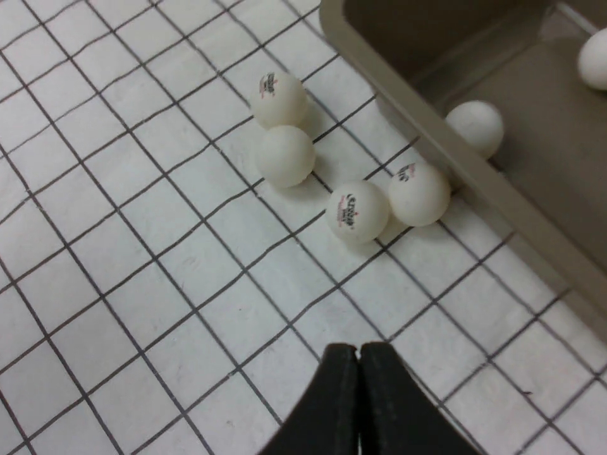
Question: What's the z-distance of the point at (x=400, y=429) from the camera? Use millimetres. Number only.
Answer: 81

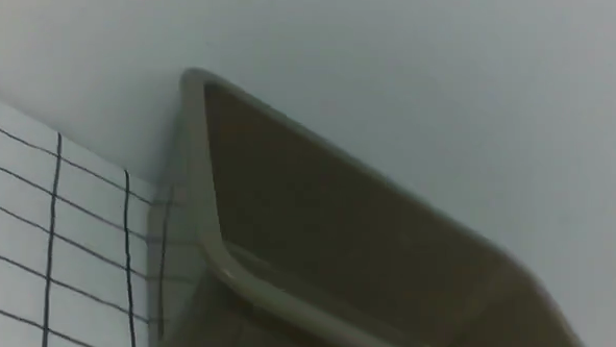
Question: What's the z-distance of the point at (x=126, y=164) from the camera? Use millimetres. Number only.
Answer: 604

